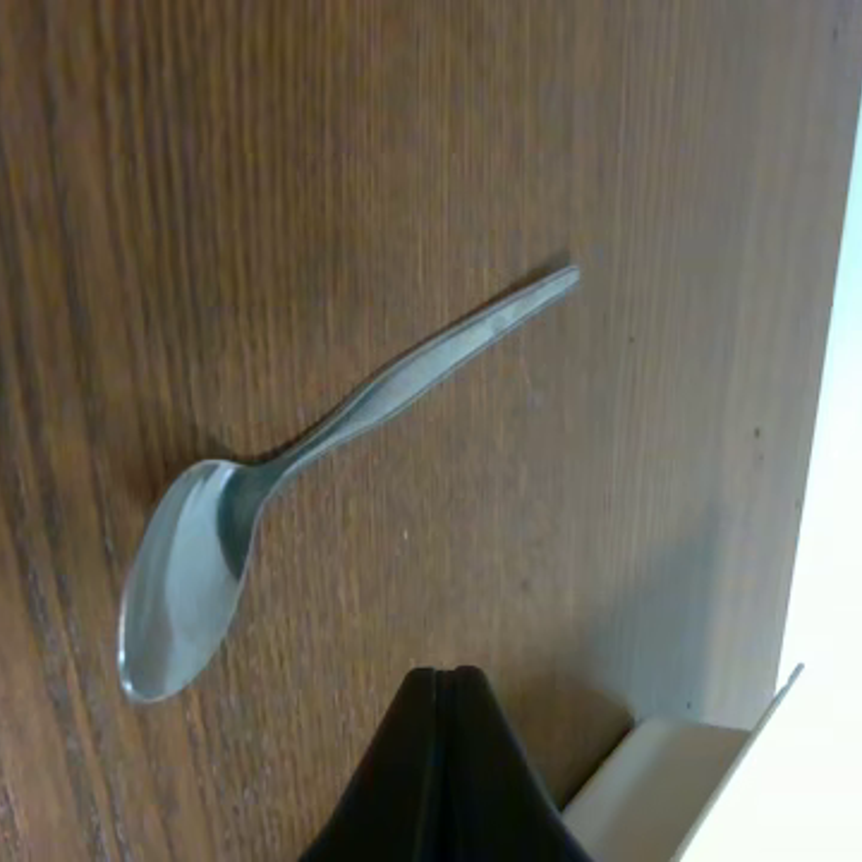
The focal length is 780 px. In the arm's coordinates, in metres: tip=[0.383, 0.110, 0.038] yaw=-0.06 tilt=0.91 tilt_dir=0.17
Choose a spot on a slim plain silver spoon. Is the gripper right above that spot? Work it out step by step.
Slim plain silver spoon: pixel (192, 554)
Where the gripper would land: (200, 585)
Offset right in the picture ≈ -0.001 m
Offset up in the picture ≈ 0.006 m
Picture right, in the arm's axes = (cos(yaw), sin(yaw)) = (cos(-0.06), sin(-0.06)) = (0.998, -0.060)
Picture up, in the arm's axes = (-sin(yaw), cos(yaw)) = (0.060, 0.998)
Move = offset right × picture right + offset up × picture up = -0.001 × (0.998, -0.060) + 0.006 × (0.060, 0.998) = (-0.001, 0.006) m
New position = tip + move = (0.383, 0.110) + (-0.001, 0.006) = (0.382, 0.116) m
Length of the move = √((-0.001)² + 0.006²) = 0.006 m
Lined up (within 0.02 m)? 0.006 < 0.02, so yes
